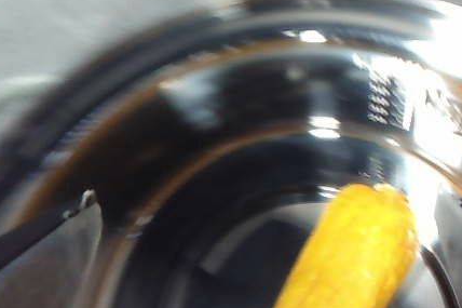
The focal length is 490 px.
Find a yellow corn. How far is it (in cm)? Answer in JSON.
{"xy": [350, 277], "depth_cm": 18.2}
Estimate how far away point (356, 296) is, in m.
0.179
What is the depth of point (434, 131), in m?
0.190
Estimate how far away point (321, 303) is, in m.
0.179
